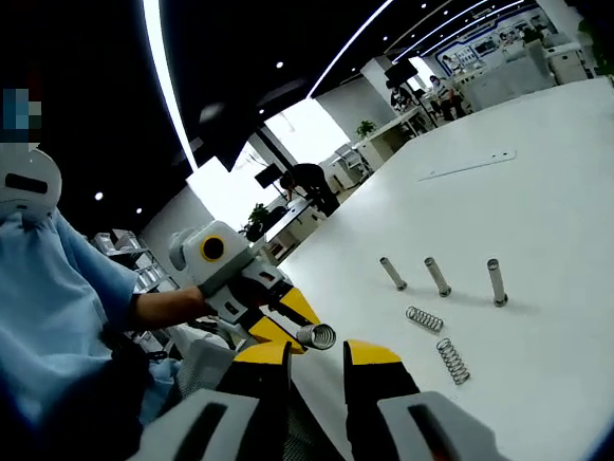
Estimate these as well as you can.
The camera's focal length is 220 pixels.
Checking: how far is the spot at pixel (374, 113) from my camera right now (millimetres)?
The camera is 5260 millimetres from the spot at pixel (374, 113).

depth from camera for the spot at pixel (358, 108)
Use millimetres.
About 5164 millimetres from the camera.

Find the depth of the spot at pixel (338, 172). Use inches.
Maybe 186.9 inches.

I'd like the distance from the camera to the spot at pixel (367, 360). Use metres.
0.080 metres.

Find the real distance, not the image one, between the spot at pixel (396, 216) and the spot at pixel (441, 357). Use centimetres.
Approximately 38.5 centimetres.

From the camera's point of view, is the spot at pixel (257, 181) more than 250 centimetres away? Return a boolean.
True

